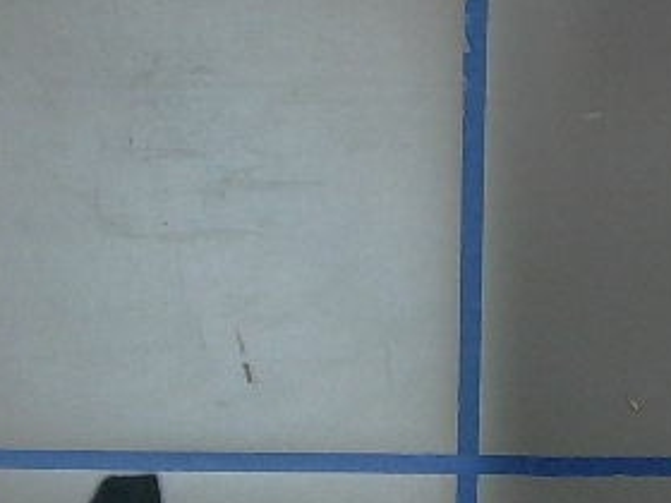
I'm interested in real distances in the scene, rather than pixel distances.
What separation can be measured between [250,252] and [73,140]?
0.300ft

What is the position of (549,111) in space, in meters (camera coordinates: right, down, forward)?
(0.092, -0.060, 0.476)

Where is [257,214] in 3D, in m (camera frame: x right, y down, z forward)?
(-0.034, -0.017, 0.501)

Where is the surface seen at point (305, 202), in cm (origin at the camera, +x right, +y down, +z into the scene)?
(-1.3, -2.2, 49.7)

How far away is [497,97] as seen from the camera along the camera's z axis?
47.7cm

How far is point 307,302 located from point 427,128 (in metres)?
0.096

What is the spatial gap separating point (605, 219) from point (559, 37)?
8.2cm

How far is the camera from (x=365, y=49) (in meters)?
0.477

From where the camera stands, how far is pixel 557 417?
1.679 feet

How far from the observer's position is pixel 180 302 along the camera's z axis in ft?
1.689

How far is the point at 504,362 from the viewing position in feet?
1.664

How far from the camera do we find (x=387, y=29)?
474 mm

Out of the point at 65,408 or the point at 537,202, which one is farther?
the point at 65,408

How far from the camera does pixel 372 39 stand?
476 mm

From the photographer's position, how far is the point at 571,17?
46.5cm

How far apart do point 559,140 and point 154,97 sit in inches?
6.95

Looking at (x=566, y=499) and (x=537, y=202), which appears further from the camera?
(x=566, y=499)

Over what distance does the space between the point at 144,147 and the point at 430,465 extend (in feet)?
0.641

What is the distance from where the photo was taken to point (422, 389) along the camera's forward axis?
514 millimetres

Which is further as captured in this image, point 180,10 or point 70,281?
point 70,281

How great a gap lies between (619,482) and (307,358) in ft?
0.512
